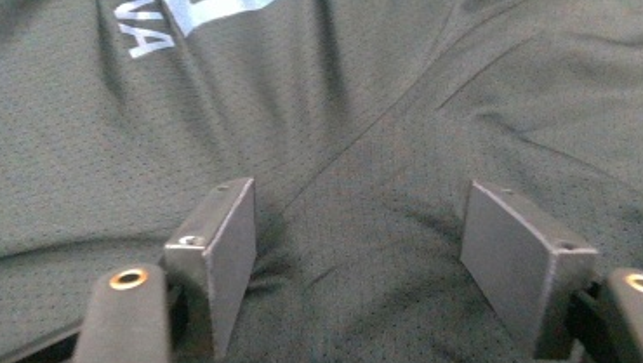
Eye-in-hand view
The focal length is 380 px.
distance camera the spot at (603, 334)
0.061 meters
From this vantage point, how far off is the spot at (214, 263)?
0.071 meters
Note to self: check how much farther the spot at (59, 315) is from the camera than the spot at (164, 296).
0.063 meters
Is the separation between the spot at (209, 268) and the camera under 0.044 meters? (Y/N)
N
Along the viewing direction, how far away is the spot at (113, 283)?
0.063 meters
How far into the scene is the spot at (198, 292), counting from the camera?
0.069 meters
What distance is there between the spot at (209, 268) and the spot at (198, 292)?
0.005 meters
